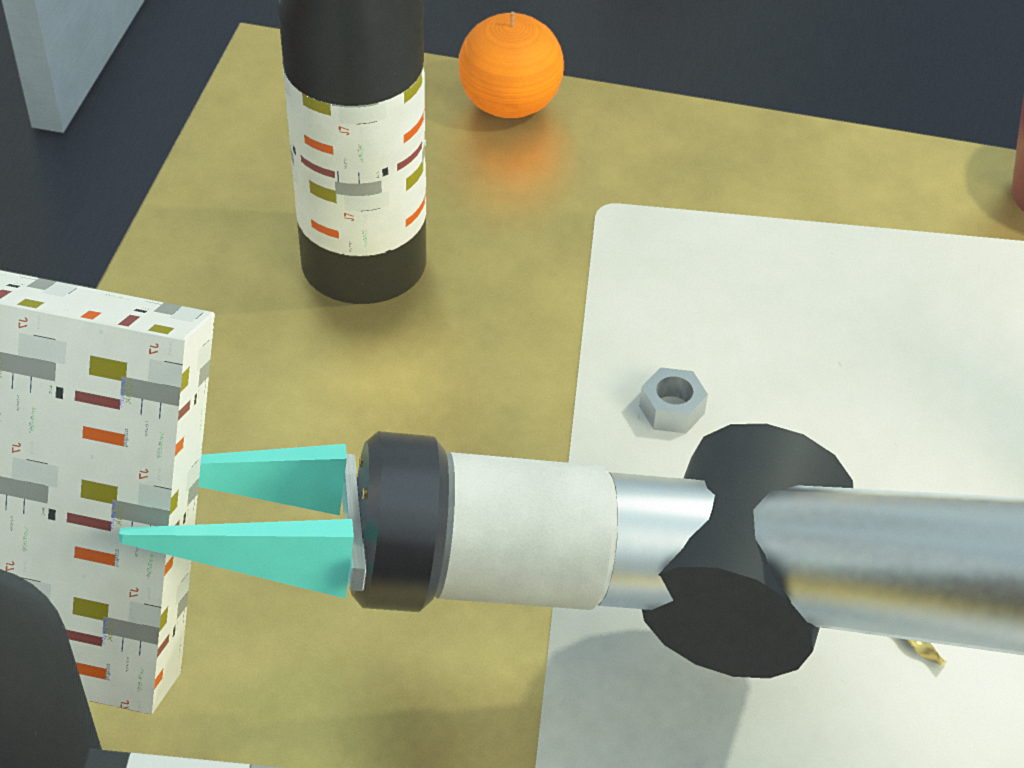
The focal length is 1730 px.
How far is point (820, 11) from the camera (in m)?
2.405
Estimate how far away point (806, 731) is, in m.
0.838
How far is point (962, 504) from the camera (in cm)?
68.3
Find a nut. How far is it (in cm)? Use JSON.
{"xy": [673, 387], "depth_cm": 97.2}
